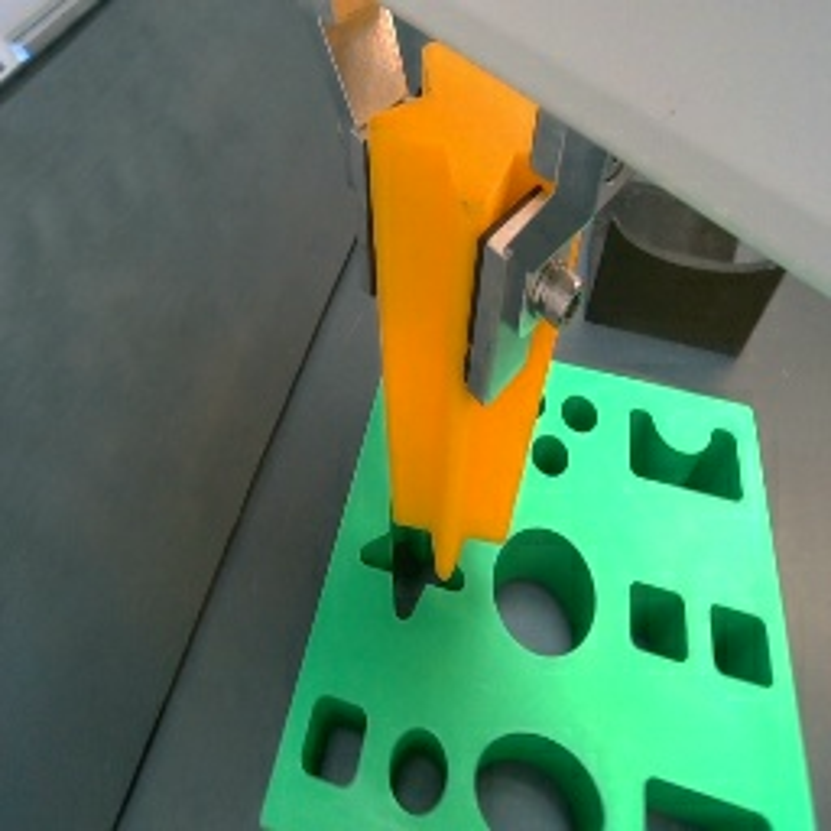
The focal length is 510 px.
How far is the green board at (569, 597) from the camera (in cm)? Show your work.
True span ~ 23.3 cm
Edge pixels: (322, 597), (777, 597)
Apparent span = 777 - 322 = 455 px
Depth = focal length * true span / apparent span = 510 * 23.3 / 455 = 26.1 cm
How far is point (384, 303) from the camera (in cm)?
15.1
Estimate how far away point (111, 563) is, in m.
0.277
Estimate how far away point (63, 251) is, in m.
0.286
